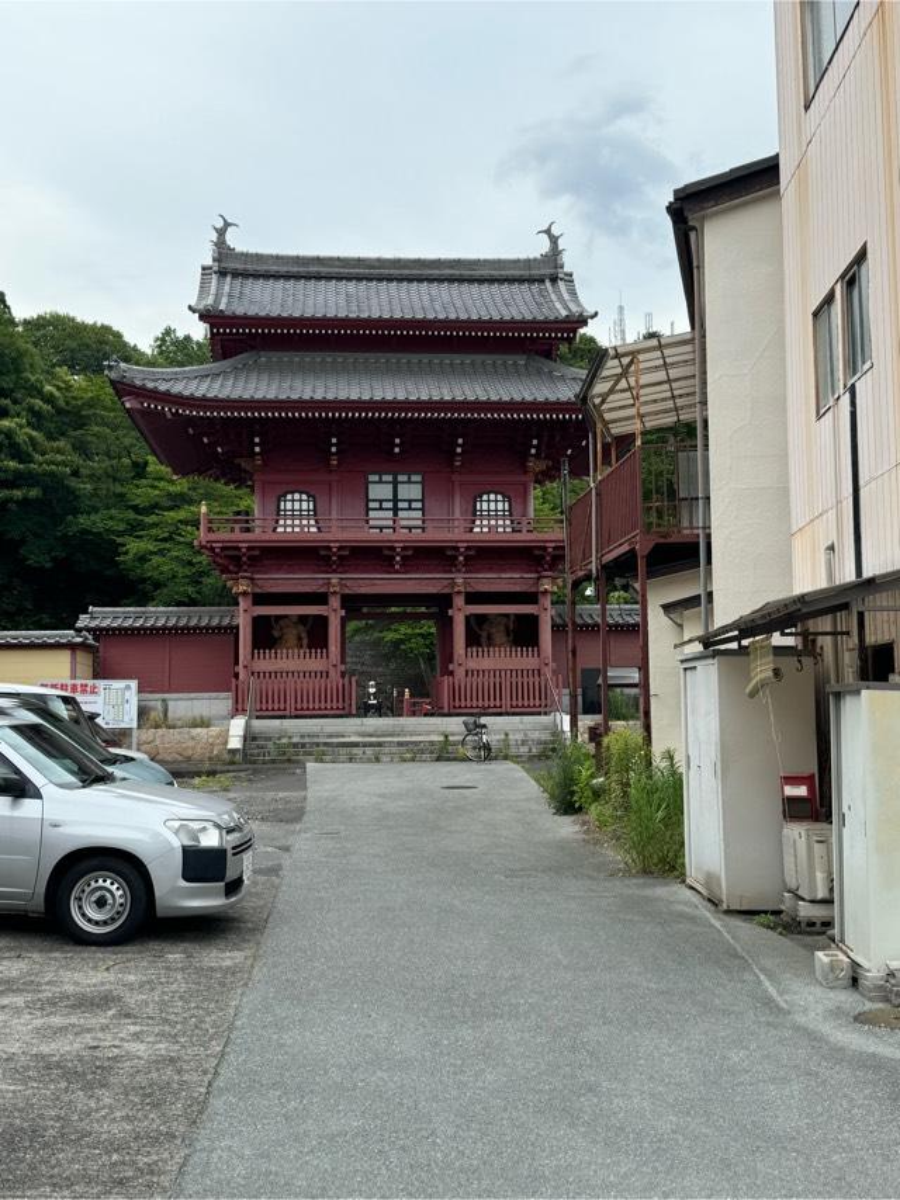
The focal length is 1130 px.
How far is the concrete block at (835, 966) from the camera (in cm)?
691.8
